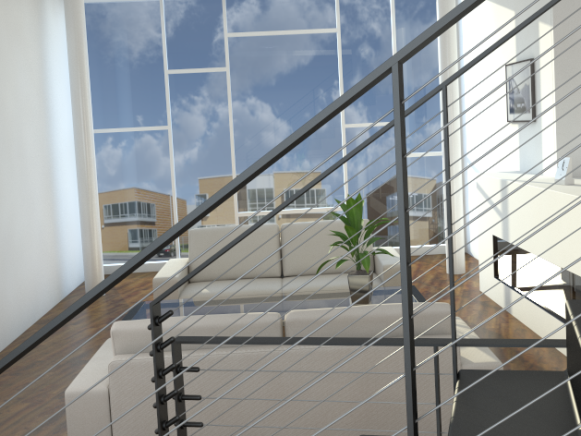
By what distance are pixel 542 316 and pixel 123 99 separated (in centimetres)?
432

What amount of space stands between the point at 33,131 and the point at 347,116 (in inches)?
111

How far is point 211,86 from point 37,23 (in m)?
1.72

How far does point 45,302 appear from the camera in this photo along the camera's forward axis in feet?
19.5

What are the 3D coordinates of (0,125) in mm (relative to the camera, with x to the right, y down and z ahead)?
(-1798, -578, 5128)

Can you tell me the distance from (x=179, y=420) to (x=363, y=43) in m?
5.61

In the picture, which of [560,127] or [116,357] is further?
[560,127]

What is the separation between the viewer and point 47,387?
4197 millimetres

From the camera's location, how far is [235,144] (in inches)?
290

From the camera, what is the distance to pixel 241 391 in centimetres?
299

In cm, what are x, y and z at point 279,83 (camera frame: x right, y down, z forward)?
(-10, -121, 733)

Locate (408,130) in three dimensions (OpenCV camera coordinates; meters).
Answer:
(1.08, -0.80, 7.41)

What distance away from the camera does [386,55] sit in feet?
24.0

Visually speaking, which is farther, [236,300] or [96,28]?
[96,28]

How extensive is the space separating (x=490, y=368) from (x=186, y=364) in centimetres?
111

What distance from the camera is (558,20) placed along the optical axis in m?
4.88

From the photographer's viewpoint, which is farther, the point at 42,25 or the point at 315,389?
the point at 42,25

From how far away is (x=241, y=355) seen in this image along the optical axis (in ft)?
9.79

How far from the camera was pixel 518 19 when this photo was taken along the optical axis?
554 cm

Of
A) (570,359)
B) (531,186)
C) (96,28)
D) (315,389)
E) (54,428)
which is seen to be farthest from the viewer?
(96,28)

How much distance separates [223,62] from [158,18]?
684mm

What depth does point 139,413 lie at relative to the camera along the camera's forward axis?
9.84 feet

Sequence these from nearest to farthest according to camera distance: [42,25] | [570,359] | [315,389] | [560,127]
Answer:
[570,359] < [315,389] < [560,127] < [42,25]
